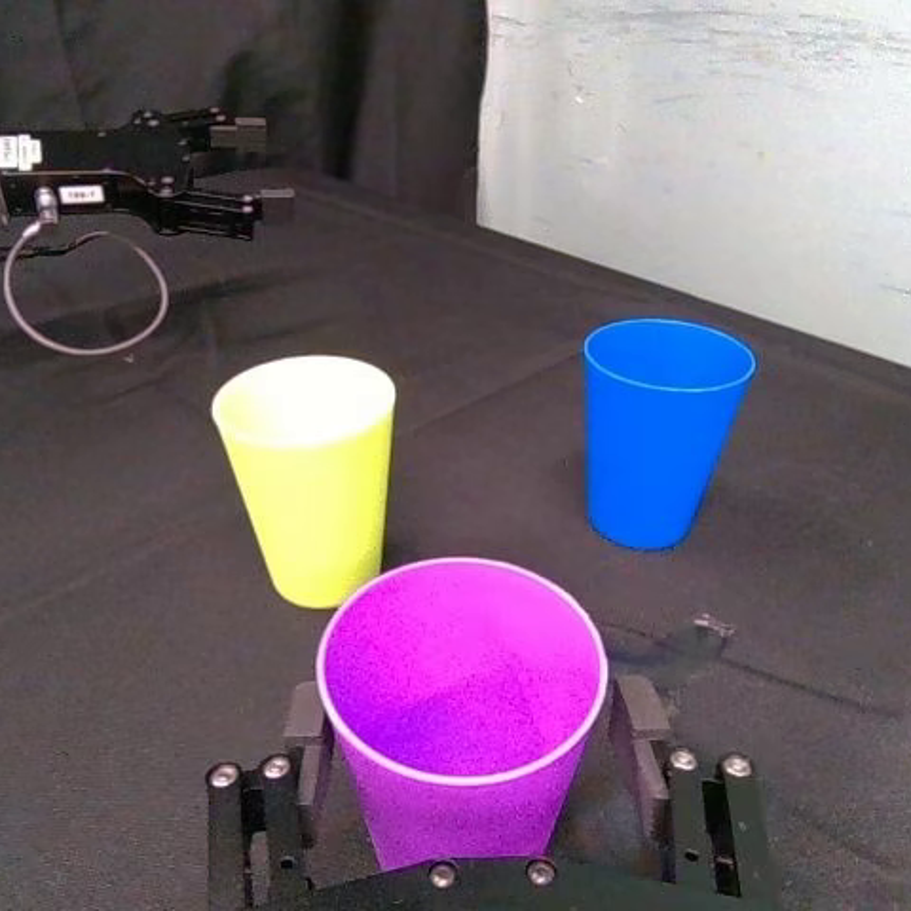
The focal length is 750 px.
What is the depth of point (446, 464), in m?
0.372
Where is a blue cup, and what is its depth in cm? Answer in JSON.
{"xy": [663, 427], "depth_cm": 27.3}
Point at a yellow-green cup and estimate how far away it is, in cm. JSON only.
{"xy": [308, 475], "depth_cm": 24.2}
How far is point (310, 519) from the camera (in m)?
0.256
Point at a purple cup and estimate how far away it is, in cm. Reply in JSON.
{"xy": [465, 703], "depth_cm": 21.0}
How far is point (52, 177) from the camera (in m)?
0.380
